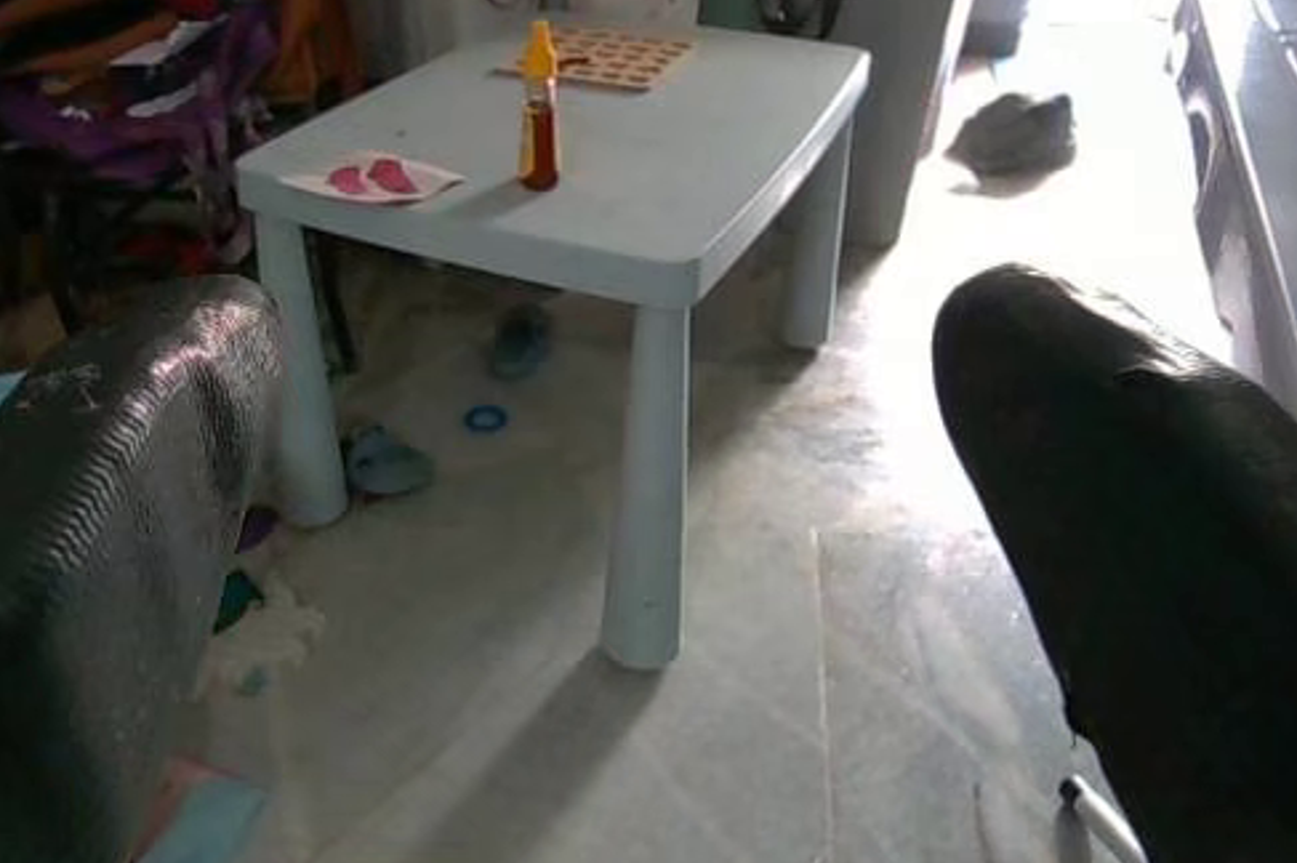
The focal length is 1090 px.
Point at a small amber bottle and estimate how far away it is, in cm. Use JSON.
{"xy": [541, 142], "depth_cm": 101.0}
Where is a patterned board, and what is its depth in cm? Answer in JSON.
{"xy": [600, 57], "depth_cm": 138.4}
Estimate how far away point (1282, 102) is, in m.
0.446
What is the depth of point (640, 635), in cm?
107.4
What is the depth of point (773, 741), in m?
1.018
